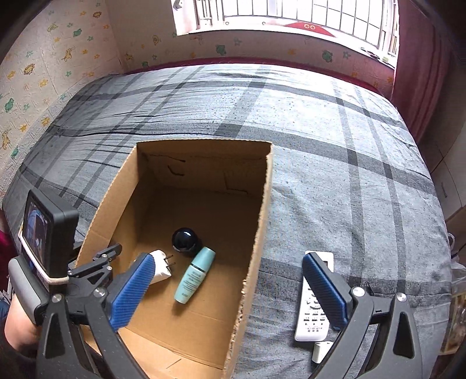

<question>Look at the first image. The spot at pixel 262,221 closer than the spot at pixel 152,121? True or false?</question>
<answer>true</answer>
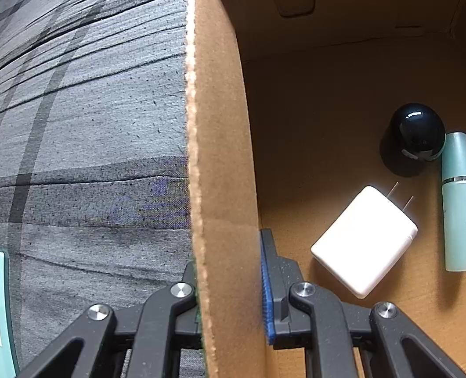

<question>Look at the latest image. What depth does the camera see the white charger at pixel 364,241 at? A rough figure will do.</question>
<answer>Measured from the camera, the white charger at pixel 364,241 is 129 millimetres away.</answer>
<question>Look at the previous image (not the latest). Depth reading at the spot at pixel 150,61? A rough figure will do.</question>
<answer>Seen from the camera, the spot at pixel 150,61 lies at a depth of 1044 millimetres.</answer>
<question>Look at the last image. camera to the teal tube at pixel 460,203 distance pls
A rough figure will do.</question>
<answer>Measured from the camera, the teal tube at pixel 460,203 is 122 millimetres away.</answer>
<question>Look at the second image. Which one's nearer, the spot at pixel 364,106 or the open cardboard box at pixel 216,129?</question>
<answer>Depth-wise, of the spot at pixel 364,106 and the open cardboard box at pixel 216,129, the nearer is the open cardboard box at pixel 216,129.</answer>
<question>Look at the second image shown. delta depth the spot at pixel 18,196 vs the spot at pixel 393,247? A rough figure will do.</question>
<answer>Measured from the camera, the spot at pixel 18,196 sits behind the spot at pixel 393,247 by 95 millimetres.</answer>
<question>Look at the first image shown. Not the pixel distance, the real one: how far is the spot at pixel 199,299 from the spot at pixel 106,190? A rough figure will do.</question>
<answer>Taking depth into account, the spot at pixel 199,299 and the spot at pixel 106,190 are 333 millimetres apart.</answer>
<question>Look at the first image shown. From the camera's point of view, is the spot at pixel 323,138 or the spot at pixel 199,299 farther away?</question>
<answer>Of the spot at pixel 199,299 and the spot at pixel 323,138, the more remote from the camera is the spot at pixel 323,138.</answer>
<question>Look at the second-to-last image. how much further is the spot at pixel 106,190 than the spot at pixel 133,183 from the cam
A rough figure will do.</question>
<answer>The extra depth of the spot at pixel 106,190 over the spot at pixel 133,183 is 105 millimetres.</answer>
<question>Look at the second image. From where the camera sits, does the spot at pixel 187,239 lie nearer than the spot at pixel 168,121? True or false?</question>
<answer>true</answer>
